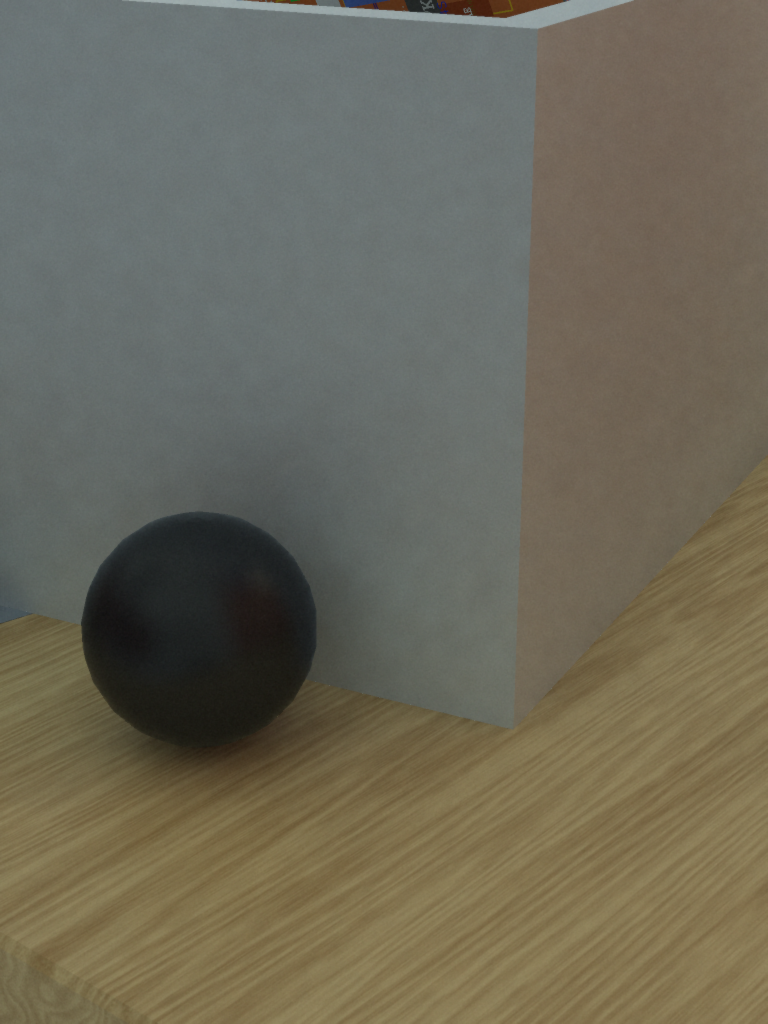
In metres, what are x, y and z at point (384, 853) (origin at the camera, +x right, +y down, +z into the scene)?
(0.000, 0.075, 0.407)

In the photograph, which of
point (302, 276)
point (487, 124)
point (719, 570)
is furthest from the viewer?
point (719, 570)

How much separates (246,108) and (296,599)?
0.116m

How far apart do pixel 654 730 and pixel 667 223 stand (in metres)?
0.138

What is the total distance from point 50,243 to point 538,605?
6.12 inches

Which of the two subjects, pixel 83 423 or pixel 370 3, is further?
pixel 370 3

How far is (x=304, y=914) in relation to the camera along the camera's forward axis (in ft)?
1.263

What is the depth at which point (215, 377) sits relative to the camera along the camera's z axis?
1.525 feet

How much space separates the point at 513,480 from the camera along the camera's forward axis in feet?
1.428

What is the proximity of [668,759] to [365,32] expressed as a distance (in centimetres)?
18.5

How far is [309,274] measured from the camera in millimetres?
442

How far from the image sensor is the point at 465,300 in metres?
0.425

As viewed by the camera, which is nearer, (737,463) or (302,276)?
(302,276)

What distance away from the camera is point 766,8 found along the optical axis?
0.547 metres

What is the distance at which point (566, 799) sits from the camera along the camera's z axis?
42.8cm

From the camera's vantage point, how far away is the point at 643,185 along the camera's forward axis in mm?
475

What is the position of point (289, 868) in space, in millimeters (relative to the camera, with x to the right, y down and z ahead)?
(-21, 77, 401)

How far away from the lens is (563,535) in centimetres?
46.7

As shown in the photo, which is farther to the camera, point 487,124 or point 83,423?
point 83,423

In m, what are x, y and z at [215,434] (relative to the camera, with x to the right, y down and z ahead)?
(-0.043, -0.020, 0.471)

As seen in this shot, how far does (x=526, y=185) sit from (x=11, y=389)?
6.43 inches

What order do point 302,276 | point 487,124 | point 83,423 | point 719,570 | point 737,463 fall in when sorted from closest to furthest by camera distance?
point 487,124 → point 302,276 → point 83,423 → point 719,570 → point 737,463
